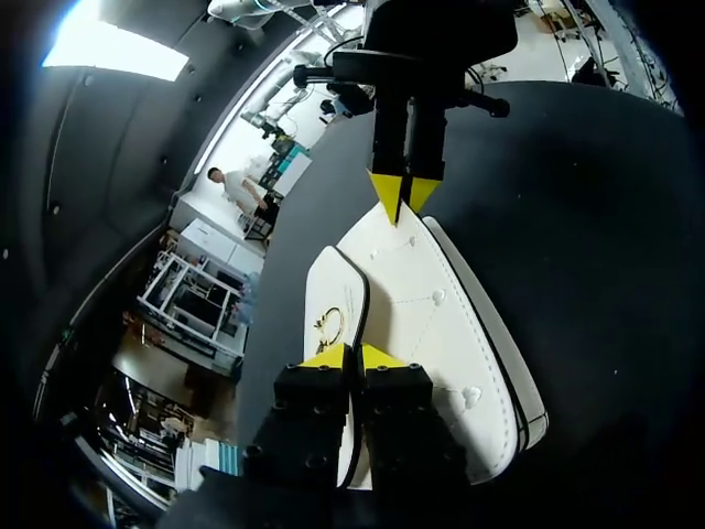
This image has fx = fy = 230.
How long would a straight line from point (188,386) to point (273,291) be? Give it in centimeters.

About 442 cm.

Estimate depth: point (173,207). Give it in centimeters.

462 cm.

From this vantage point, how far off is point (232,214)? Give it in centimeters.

556 cm, roughly.

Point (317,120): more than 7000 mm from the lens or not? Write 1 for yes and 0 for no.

0

